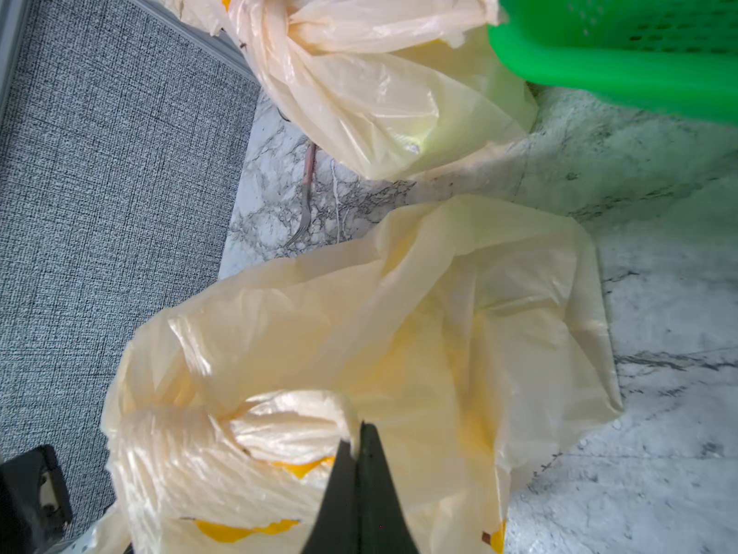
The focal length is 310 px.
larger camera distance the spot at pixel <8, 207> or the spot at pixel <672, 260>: spot at pixel <8, 207>
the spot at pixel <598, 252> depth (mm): 213
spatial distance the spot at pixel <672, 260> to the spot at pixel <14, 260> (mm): 872
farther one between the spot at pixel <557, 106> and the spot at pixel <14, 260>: spot at pixel <14, 260>
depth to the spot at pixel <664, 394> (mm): 181
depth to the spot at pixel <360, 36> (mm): 151
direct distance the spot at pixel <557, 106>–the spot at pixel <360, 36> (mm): 181
